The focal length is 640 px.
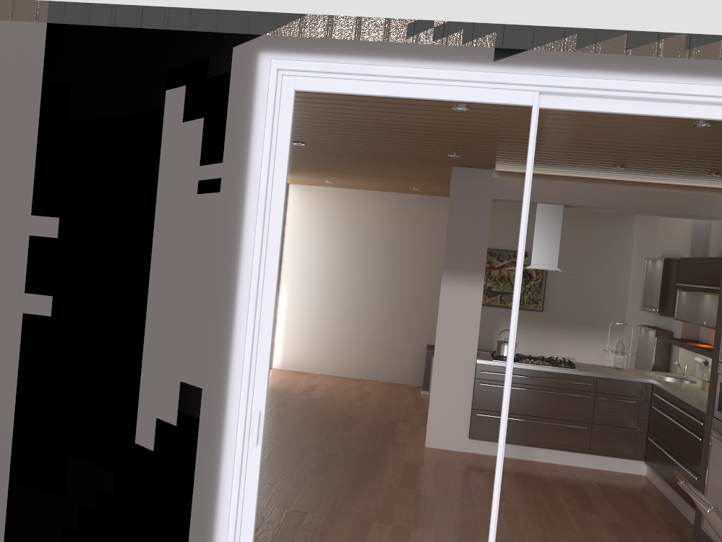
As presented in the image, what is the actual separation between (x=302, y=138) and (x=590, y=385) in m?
3.41

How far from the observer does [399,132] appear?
4.70 meters

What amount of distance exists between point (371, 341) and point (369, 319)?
32cm

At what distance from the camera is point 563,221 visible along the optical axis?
884cm

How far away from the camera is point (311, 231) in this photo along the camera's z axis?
30.4 feet

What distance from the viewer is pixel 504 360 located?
19.9 feet

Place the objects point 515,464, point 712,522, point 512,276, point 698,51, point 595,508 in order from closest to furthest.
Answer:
1. point 698,51
2. point 712,522
3. point 595,508
4. point 515,464
5. point 512,276

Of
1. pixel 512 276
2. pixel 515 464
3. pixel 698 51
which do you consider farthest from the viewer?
pixel 512 276

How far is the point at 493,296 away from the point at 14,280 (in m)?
6.93

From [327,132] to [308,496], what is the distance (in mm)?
2725

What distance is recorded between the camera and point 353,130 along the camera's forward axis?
15.7ft

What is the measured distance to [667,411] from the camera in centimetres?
543

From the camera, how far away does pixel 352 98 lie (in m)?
3.78

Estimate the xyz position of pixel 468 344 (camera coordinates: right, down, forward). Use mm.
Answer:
(1026, 696, 6114)

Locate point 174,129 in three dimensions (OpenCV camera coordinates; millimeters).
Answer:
(-829, -626, 2845)

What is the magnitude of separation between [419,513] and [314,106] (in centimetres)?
290

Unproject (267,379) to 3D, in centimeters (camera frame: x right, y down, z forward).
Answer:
(-42, 48, 284)

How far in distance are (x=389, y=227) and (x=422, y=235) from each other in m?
0.49

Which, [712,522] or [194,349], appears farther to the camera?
[712,522]

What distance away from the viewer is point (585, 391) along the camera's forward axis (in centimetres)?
592

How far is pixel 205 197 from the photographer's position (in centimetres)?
283

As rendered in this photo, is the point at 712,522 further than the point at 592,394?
No

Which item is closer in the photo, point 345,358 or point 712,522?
point 712,522
